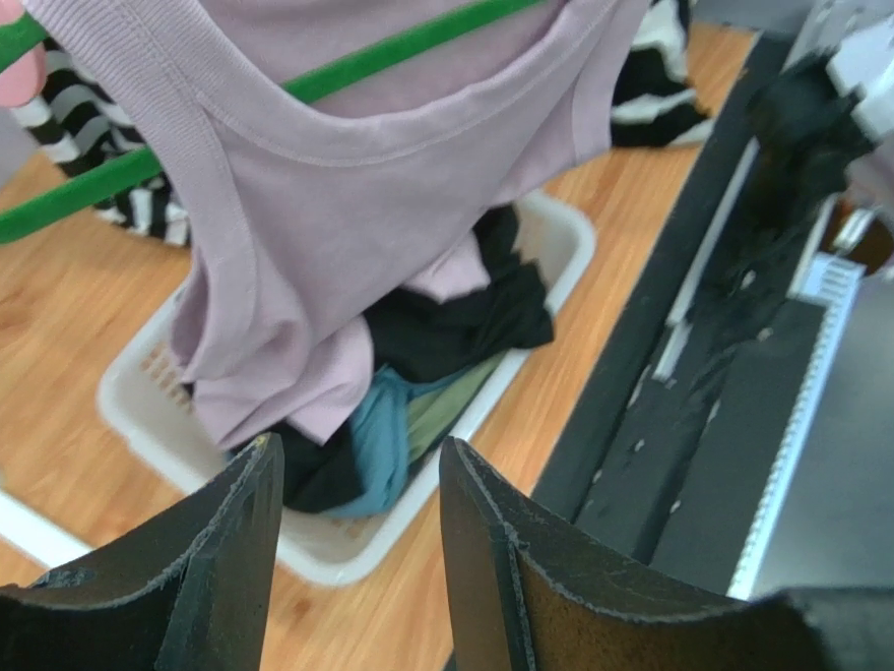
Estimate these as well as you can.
How far should the white basket @ 329,550 move left/right, up/down and forward/back, in the camera's frame, to reach where the black garment @ 433,337 is? Answer: Right: 2.8 inches, up: 5.7 inches and forward: 0.2 inches
If the lilac garment @ 338,189 marks the destination, how far should the white basket @ 329,550 travel left/right, up/down and forward/back as the camera sees it? Answer: Right: 0.4 inches, up: 8.2 inches and back: 5.3 inches
If someone slid the lilac garment @ 338,189 over to the blue garment @ 379,420, would it travel up or down in the frame? Answer: Down
Which way does the lilac garment @ 338,189 need to move relative to the camera to reach the blue garment @ 379,420, farther or closer? Answer: Farther
Which lateral direction should the end effector move to get clear of the blue garment @ 379,420? Answer: Left
